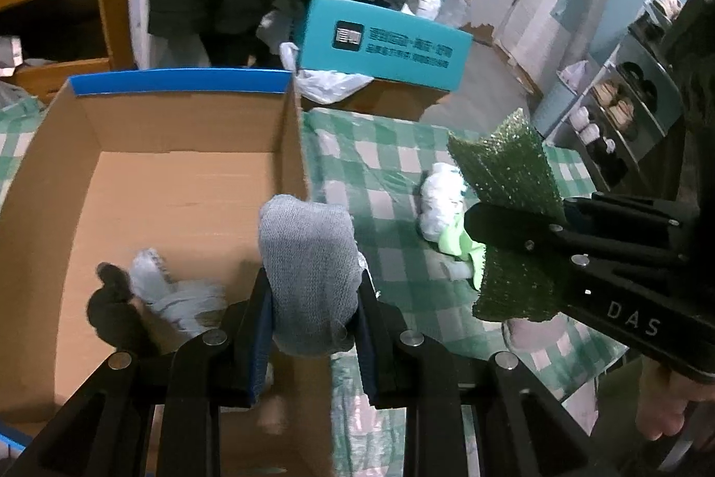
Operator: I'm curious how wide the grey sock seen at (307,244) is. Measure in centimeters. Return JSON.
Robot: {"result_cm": 3.1}
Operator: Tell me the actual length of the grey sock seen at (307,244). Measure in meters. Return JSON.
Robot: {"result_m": 0.057}
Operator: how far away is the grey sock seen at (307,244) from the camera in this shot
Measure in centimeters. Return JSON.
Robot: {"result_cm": 10.8}
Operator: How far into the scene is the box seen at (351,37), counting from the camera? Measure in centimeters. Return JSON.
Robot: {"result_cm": 50.2}
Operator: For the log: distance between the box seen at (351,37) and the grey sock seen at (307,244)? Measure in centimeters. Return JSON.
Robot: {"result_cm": 49.3}
